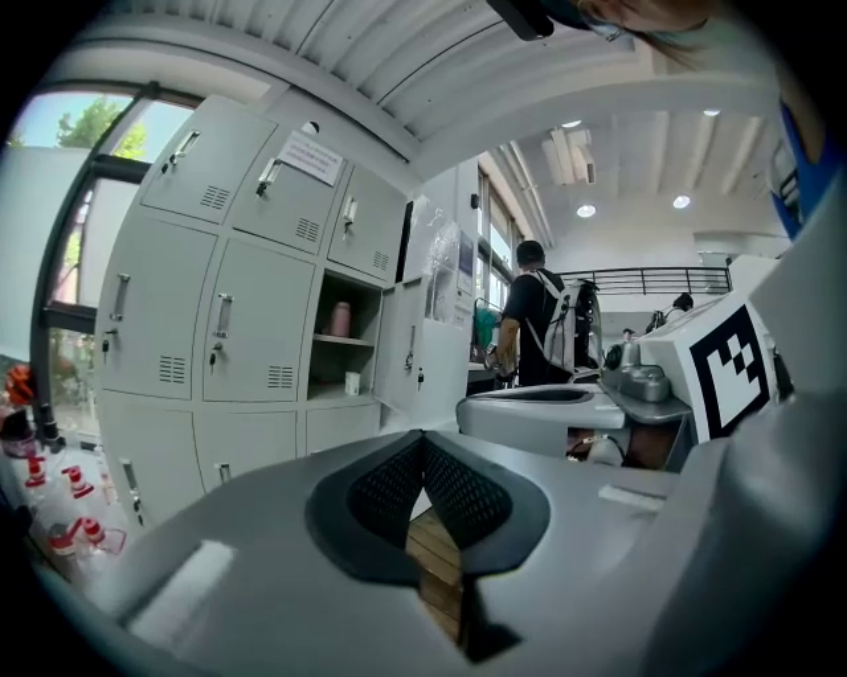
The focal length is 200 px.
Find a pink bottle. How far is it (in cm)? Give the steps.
Position in the image: (340, 319)
Endpoints: (338, 337), (343, 301)
Apparent size = sqrt((343 - 338)**2 + (337 - 301)**2) = 36 px
Actual size ~ 13.7 cm
Depth = focal length * actual size / apparent size = 200 * 13.7 / 36 = 76.1 cm
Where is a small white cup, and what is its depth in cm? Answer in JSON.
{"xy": [351, 384], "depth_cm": 70.7}
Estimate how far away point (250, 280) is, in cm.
42.7
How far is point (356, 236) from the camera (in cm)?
66.4
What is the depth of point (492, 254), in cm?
343.5
